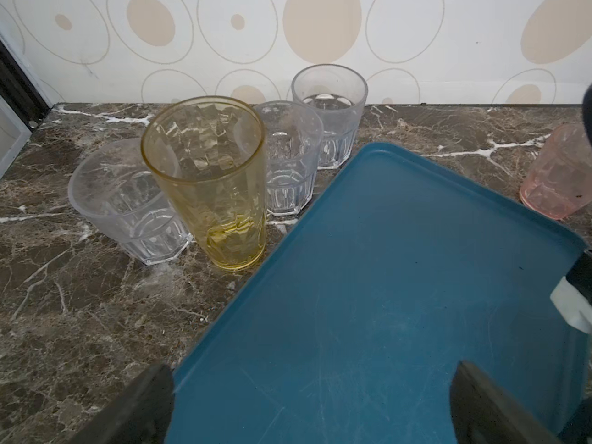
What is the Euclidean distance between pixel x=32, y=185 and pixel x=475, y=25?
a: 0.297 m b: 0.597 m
b: 0.597 m
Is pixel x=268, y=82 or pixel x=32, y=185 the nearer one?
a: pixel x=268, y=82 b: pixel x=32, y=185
b: pixel x=32, y=185
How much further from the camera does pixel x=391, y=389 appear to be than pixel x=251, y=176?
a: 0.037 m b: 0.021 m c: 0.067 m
a: 0.037 m
